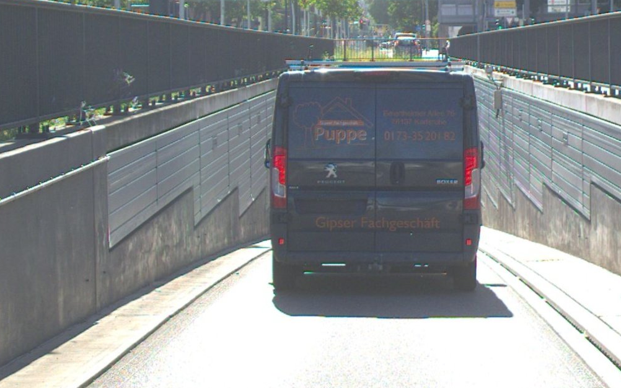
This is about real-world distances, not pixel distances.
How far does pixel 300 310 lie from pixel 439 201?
2.17 meters

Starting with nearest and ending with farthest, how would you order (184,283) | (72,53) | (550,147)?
(72,53)
(184,283)
(550,147)

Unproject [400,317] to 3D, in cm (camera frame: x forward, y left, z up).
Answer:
(1753, -74, -101)

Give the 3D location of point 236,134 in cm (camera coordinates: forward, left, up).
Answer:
(3017, 105, 83)

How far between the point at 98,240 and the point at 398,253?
4159 mm

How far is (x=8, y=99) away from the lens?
1399 centimetres

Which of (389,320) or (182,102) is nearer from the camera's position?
(389,320)

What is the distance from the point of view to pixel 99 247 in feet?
53.7

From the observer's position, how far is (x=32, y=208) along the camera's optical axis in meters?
13.6

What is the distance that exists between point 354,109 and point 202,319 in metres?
3.38

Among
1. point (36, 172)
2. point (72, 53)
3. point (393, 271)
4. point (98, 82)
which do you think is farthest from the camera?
point (393, 271)

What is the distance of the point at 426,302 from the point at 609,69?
962 cm

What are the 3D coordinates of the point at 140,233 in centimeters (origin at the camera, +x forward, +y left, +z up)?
(1892, 150, -35)

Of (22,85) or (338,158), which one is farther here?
(338,158)

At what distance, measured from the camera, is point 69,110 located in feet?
54.0

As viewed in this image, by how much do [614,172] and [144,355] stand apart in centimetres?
1218

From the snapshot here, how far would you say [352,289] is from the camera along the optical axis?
69.3ft

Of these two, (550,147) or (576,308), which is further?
(550,147)

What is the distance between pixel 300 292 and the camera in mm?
20651

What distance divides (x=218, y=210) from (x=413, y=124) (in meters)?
7.60

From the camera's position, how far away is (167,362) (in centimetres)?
1394

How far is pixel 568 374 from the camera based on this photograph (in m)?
13.2

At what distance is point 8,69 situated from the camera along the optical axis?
14.0 metres
